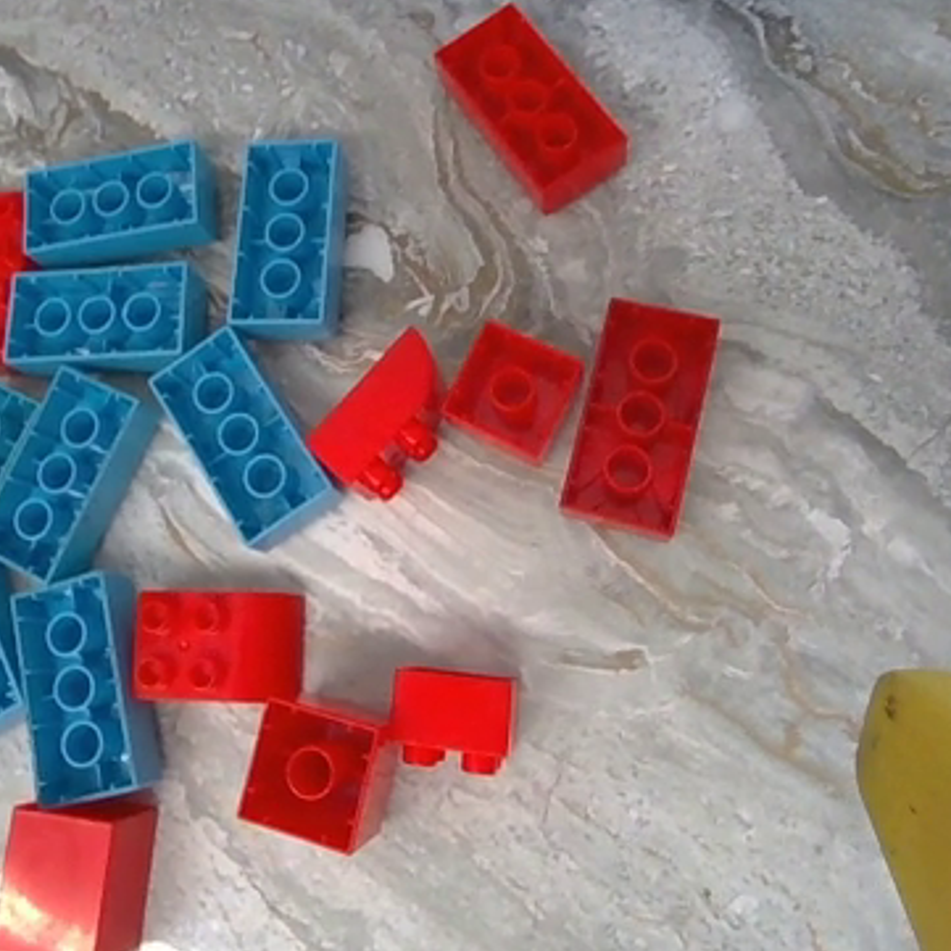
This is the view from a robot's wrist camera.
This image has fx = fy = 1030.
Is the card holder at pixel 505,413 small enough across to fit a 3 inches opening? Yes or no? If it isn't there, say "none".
none

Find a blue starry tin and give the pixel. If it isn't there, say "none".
none

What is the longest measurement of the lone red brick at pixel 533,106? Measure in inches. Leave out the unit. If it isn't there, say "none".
2.6

